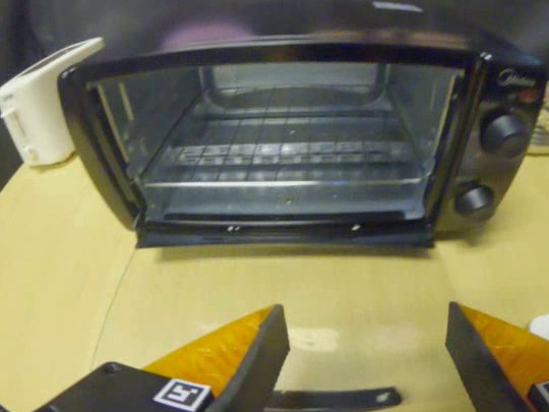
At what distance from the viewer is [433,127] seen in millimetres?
213

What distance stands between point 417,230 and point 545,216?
0.181 meters

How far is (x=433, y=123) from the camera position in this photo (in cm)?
21.3

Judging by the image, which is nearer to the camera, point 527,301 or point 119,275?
point 527,301

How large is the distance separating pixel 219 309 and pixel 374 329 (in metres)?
0.122

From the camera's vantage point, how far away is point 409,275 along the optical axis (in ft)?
0.849

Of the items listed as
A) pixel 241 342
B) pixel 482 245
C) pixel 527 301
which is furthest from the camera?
pixel 482 245

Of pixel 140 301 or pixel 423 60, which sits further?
pixel 140 301

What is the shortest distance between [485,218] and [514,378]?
0.211 metres

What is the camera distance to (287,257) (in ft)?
0.945

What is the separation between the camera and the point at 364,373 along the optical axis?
20.2 centimetres

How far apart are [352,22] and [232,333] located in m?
0.220

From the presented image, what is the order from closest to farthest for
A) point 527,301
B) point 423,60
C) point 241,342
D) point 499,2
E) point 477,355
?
point 477,355
point 241,342
point 423,60
point 527,301
point 499,2

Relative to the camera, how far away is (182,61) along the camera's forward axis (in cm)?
17.4

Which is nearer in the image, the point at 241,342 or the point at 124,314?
the point at 241,342

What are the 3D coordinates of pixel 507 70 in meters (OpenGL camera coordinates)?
(0.135, 0.095, -0.148)

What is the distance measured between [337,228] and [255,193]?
7.5cm

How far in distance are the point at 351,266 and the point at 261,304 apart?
3.32 inches

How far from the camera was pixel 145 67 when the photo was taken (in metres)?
0.179

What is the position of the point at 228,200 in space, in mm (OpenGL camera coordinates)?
(-40, 5, -286)

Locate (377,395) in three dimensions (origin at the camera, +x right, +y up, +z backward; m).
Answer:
(0.058, -0.151, -0.187)

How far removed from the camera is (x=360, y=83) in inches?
15.34

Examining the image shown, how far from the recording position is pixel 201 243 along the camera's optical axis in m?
0.273
